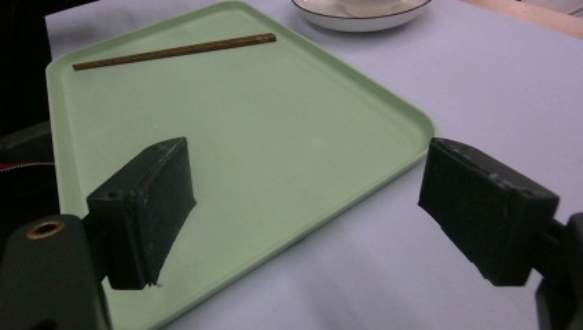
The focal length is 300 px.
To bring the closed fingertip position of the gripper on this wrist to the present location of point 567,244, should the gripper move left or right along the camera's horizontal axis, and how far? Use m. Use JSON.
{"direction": "right", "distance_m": 0.047}

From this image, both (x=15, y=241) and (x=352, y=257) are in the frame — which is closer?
(x=15, y=241)

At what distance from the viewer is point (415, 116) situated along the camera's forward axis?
0.794ft

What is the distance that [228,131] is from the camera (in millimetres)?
259

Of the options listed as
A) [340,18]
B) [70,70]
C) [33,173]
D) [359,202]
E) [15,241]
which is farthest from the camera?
[70,70]

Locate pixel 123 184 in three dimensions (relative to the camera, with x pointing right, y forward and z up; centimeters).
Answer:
(-4.2, 7.5, -0.5)

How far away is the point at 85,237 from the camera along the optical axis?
6.4cm

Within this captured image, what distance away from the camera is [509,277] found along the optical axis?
0.07m

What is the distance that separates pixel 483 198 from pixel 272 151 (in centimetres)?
17.7

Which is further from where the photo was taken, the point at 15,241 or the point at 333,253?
the point at 333,253

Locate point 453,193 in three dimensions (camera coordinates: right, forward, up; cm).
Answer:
(4.6, 8.5, -0.8)

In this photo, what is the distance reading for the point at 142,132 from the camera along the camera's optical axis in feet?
0.89

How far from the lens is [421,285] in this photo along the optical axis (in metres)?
0.16

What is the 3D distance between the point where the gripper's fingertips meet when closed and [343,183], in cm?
10.3

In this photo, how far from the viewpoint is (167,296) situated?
0.17m

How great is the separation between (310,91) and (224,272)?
0.596 ft

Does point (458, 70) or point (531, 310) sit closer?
point (531, 310)

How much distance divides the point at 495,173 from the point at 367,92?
213 millimetres

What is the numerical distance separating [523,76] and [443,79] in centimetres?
7.1

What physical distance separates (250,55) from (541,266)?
0.33m

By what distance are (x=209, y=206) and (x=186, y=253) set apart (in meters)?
0.04

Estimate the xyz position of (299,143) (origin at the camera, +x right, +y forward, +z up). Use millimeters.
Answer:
(7, 241, 17)

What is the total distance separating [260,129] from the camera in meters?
0.26

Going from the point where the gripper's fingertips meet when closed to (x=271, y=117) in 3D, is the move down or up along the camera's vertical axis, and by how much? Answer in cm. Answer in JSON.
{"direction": "up", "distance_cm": 4.8}

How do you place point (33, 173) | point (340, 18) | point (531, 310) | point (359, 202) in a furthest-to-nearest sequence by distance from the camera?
point (340, 18), point (33, 173), point (359, 202), point (531, 310)

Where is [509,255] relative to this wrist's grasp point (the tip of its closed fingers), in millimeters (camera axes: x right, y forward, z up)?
(42, -43, -15)

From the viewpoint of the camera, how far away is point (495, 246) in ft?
0.23
